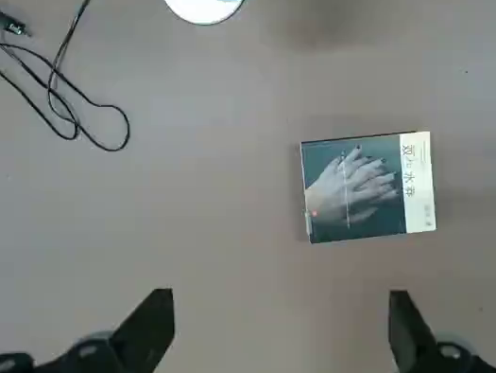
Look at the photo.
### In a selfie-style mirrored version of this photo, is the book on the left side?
yes

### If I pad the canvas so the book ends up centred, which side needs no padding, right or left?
left

